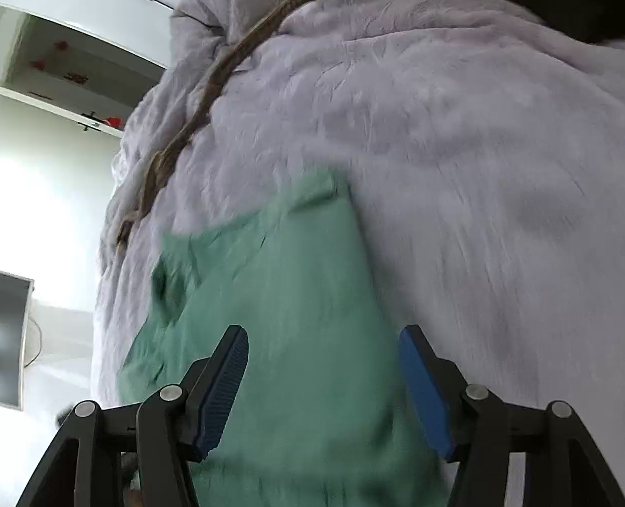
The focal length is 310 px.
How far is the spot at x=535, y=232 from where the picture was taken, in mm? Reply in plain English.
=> Close to 131 millimeters.
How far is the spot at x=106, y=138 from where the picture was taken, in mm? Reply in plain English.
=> Close to 2018 millimeters.
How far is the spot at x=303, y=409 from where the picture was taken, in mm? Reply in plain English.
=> Close to 194 millimeters.
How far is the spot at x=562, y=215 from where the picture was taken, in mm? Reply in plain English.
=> Close to 122 millimeters.
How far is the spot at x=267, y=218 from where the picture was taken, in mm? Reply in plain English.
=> Close to 276 millimeters.
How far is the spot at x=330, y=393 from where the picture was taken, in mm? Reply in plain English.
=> Close to 182 millimeters.
